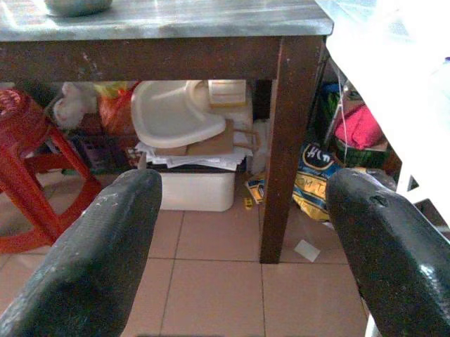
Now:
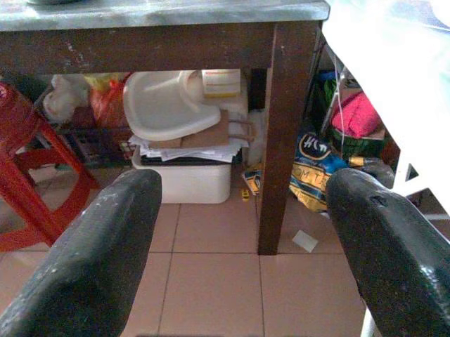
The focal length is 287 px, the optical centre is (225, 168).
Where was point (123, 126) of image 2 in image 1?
[130, 133]
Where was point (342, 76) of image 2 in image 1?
[346, 89]
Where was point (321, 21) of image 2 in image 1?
[325, 36]
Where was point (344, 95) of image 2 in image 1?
[347, 106]
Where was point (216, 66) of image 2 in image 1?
[223, 76]
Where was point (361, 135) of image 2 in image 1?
[363, 147]
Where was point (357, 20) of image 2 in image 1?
[359, 36]
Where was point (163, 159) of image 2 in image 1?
[168, 166]
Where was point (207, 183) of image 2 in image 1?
[211, 191]
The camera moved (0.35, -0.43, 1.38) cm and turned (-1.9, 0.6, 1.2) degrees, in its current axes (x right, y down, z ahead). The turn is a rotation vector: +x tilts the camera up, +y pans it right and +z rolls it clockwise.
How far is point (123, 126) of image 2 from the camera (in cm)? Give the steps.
Match in image 1: (130, 133)
Lens distortion: small
Corrected for the turn = (130, 133) rotated by (1.9, -0.6, -1.2) degrees = (125, 125)
Shift in x = 125 - 123 = 2 px, too small to triangulate
Estimated depth ~ 107.9 cm
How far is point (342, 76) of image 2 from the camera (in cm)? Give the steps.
Match in image 1: (346, 89)
Lens distortion: small
Corrected for the turn = (346, 89) rotated by (1.9, -0.6, -1.2) degrees = (342, 77)
Shift in y = 77 - 76 = 1 px, too small to triangulate
Estimated depth ~ 86.0 cm
